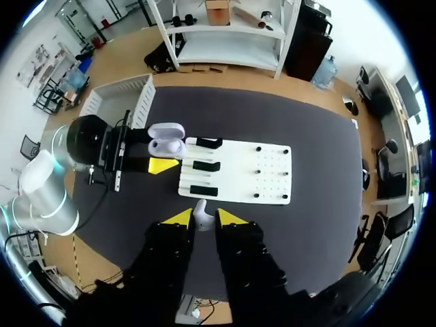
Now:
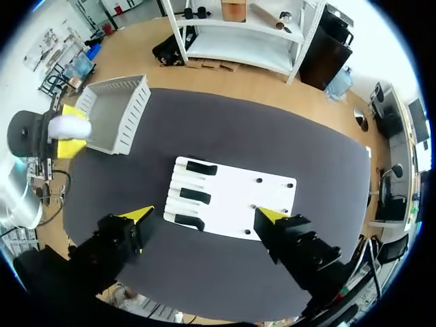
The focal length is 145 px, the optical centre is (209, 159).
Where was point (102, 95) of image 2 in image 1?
[107, 97]
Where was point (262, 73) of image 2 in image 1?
[250, 72]
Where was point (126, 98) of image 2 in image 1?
[132, 97]
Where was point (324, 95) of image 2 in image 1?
[311, 85]
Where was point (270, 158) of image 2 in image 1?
[264, 131]
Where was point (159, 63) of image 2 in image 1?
[152, 71]
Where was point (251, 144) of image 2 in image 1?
[248, 122]
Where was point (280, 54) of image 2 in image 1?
[265, 51]
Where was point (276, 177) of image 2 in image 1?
[273, 146]
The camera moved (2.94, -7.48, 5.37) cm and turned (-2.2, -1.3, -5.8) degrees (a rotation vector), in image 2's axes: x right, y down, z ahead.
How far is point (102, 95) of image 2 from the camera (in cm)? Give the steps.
Same point in image 1: (107, 97)
Lens distortion: too large to triangulate
Depth by eye: about 42.7 cm
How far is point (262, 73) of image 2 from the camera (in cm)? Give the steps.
Same point in image 1: (250, 72)
Lens distortion: too large to triangulate
Depth by eye: about 124.0 cm
